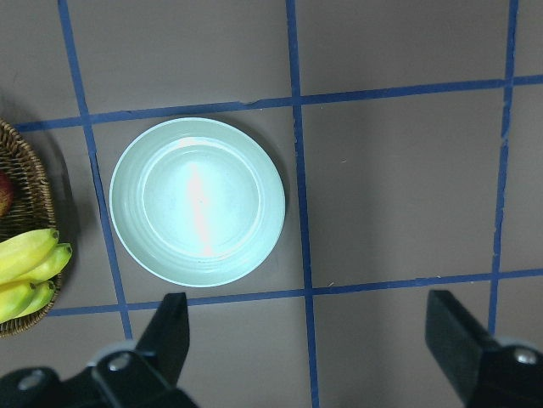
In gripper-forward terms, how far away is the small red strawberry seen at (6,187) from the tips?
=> That'd be 27.4 cm.
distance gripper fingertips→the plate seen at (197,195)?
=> roughly 32.6 cm
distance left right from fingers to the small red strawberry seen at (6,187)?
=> My estimate is 31.7 cm left.
